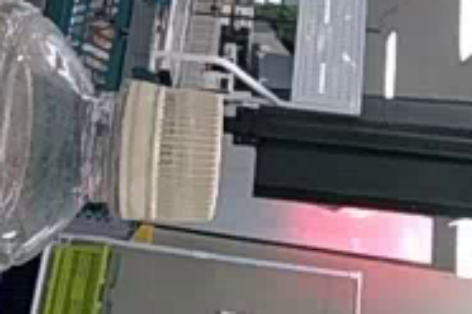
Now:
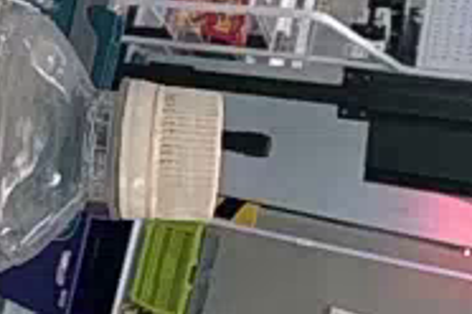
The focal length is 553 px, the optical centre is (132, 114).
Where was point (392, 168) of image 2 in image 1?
[275, 184]
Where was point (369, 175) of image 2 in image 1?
[256, 192]
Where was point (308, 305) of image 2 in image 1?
[201, 311]
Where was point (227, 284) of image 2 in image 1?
[127, 301]
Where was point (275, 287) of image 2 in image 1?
[171, 298]
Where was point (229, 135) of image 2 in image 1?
hidden
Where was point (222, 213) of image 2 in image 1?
[120, 235]
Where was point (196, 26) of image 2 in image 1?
hidden
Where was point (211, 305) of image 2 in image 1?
out of view
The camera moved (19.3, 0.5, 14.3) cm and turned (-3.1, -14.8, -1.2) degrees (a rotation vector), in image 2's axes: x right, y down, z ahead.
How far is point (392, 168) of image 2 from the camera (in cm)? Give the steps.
Same point in image 1: (275, 184)
Lens distortion: small
Corrected for the turn = (275, 184) rotated by (3.1, 14.8, 1.2) degrees = (439, 164)
Shift in x = 439 - 392 = 47 px
Pixels from centre = 439 - 132 = 307 px
Depth = (focal length × move right - pixels from centre × move ahead) / shift = (553 × 19.3 - 307 × 14.3) / 47 = (10672.9 - 4390.1) / 47 = 6282.8 / 47 = 133.7 cm
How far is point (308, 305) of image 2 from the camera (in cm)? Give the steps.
Same point in image 1: (201, 311)
Lens distortion: small
Corrected for the turn = (201, 311) rotated by (3.1, 14.8, 1.2) degrees = (347, 293)
Shift in x = 347 - 308 = 39 px
Pixels from centre = 347 - 132 = 215 px
Depth = (focal length × move right - pixels from centre × move ahead) / shift = (553 × 19.3 - 215 × 14.3) / 39 = (10672.9 - 3074.5) / 39 = 7598.4 / 39 = 194.8 cm
